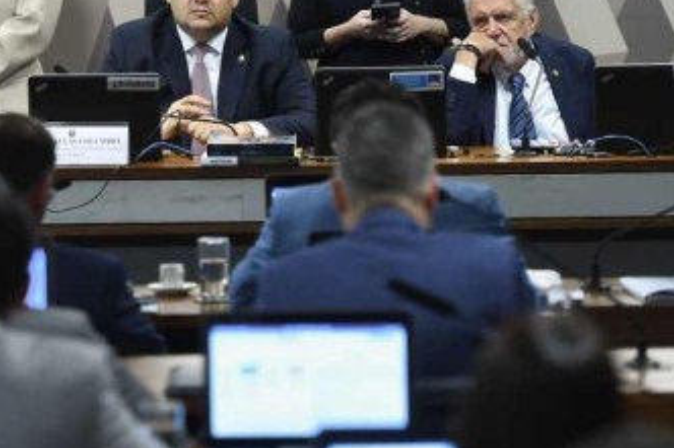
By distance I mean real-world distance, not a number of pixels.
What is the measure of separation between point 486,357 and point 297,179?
7.10 meters

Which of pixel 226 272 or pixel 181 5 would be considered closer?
pixel 226 272

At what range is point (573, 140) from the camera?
1404 centimetres

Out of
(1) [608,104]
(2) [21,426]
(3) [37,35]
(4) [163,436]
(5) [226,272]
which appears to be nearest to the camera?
(2) [21,426]

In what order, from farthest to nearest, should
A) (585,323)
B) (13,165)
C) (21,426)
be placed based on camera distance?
(13,165) → (21,426) → (585,323)

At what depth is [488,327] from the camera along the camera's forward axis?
24.5ft

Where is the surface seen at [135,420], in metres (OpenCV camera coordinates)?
(-0.30, 0.29, 6.37)

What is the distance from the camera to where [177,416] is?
7287mm

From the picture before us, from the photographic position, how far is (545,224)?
1324 centimetres

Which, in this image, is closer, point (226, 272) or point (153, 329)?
point (153, 329)

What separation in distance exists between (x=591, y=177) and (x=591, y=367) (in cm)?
896

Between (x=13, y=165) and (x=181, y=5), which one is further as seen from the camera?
(x=181, y=5)

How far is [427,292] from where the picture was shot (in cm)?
746

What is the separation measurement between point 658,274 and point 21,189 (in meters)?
5.04

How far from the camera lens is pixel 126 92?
1315 cm

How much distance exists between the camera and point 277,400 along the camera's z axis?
7.45 metres

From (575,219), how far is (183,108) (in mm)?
1395

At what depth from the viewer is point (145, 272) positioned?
1329 centimetres

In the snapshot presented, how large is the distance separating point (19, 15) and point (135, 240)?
9.80 ft

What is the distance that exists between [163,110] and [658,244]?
69.7 inches

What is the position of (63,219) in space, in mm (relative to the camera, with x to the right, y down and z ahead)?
(-845, -12, 13167)

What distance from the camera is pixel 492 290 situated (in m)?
7.47

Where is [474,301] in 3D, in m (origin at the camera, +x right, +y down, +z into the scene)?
(0.24, 0.13, 7.46)
